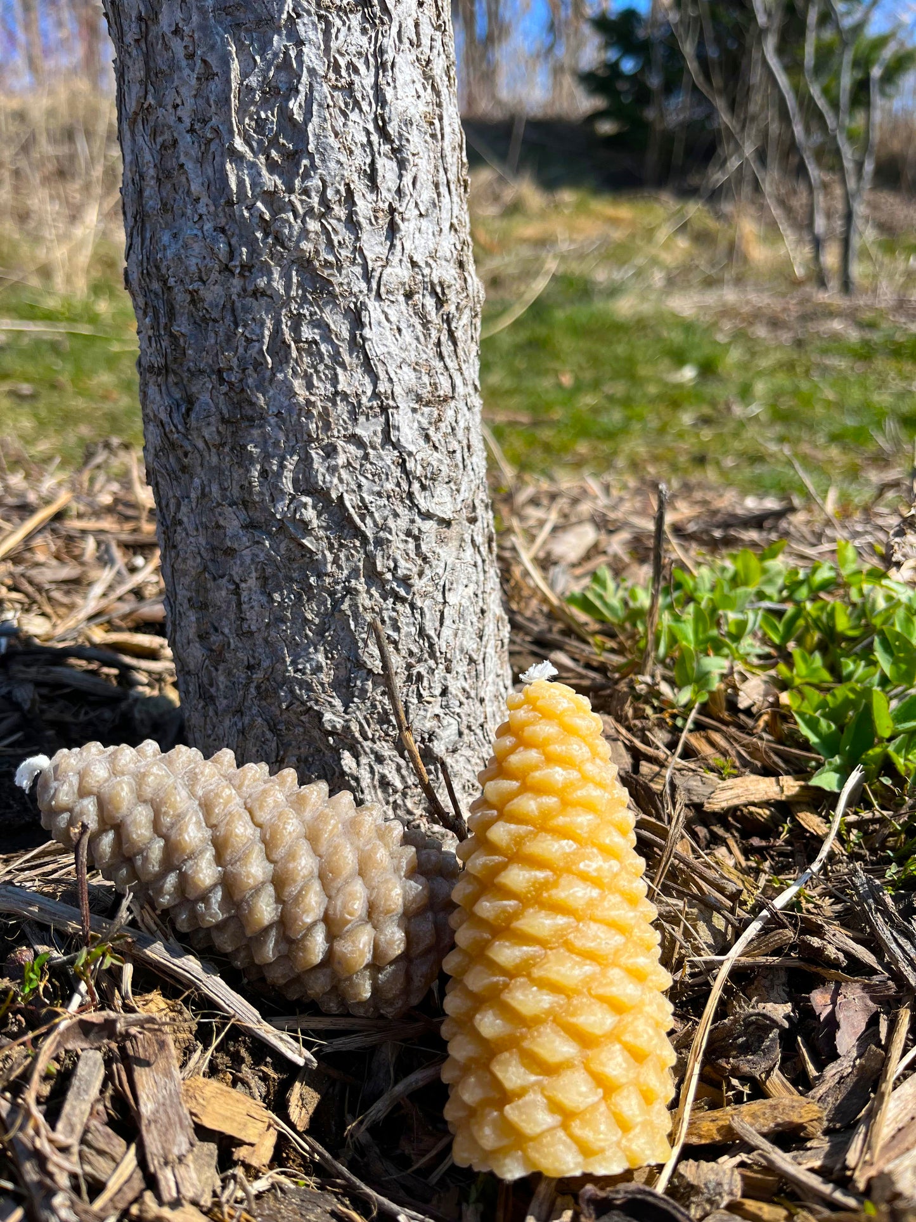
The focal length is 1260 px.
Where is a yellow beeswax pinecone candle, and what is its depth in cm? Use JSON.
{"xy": [556, 961], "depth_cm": 25.4}
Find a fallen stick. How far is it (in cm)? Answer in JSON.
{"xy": [723, 976], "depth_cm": 29.0}
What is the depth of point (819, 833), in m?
0.33
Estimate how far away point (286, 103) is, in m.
0.28
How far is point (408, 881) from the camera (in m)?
0.28
